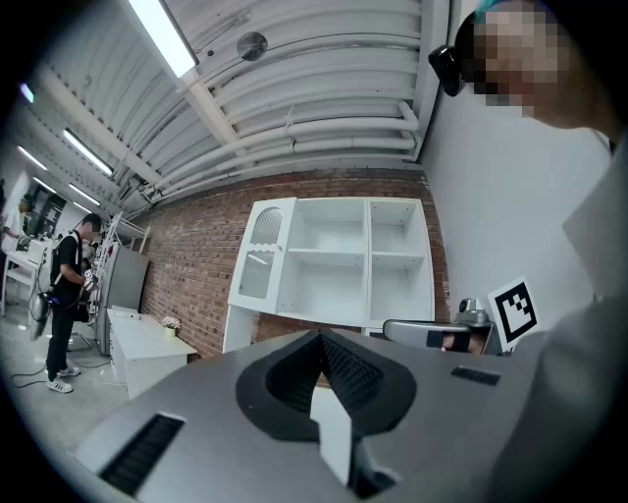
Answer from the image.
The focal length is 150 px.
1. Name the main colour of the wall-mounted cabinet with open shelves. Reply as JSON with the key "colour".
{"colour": "white"}
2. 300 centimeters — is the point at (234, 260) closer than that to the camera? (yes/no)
Yes.
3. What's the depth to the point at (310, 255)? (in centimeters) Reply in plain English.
79.1 centimeters.
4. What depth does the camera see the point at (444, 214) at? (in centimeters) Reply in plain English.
86.6 centimeters, roughly.
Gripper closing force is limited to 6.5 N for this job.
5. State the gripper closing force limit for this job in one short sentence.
The gripper closing force limit is 6.5 N.
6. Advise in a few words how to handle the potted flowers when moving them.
Grip the pot gently, keep it upright.
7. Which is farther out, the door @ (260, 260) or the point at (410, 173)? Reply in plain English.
The more distant is the point at (410, 173).
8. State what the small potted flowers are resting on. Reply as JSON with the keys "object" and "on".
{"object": "potted flowers", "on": "white counter"}
